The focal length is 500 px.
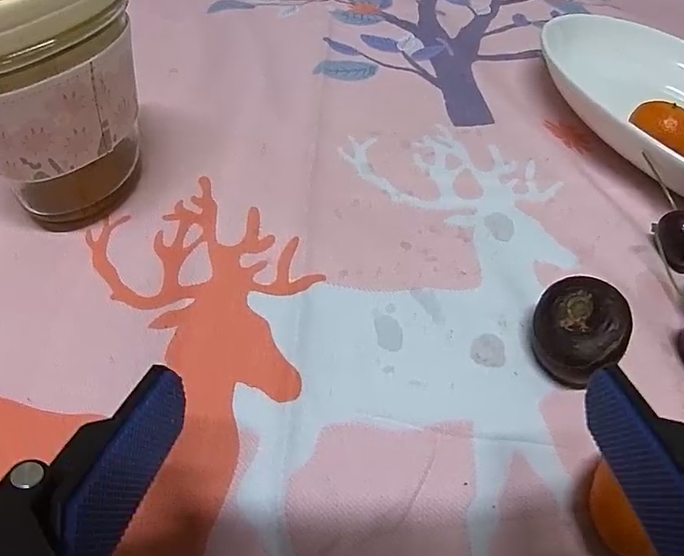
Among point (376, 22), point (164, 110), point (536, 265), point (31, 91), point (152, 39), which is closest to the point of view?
point (31, 91)

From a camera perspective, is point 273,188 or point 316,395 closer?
point 316,395

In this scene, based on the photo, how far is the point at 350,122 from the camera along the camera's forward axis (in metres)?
0.254

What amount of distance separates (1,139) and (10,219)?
6.0 cm

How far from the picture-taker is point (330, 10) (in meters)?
0.352

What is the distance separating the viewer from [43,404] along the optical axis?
5.76 inches

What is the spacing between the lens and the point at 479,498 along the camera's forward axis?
0.447 ft

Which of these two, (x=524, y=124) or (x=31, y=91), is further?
(x=524, y=124)

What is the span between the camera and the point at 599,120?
0.228 metres

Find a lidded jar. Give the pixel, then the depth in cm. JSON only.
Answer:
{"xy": [41, 67], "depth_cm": 13.8}

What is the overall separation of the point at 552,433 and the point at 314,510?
0.081 m

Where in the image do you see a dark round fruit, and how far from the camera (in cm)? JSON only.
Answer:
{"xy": [582, 330], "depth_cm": 15.4}

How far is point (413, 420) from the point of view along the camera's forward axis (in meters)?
0.153

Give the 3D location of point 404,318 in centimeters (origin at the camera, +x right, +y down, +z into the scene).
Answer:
(2.2, 1.5, 17.8)

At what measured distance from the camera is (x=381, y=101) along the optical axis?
0.270 meters

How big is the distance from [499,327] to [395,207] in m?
0.072

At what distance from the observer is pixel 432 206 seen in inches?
8.54

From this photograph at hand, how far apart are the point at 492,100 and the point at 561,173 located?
72mm

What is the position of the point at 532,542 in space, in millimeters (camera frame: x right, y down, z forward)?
(55, 81, 126)
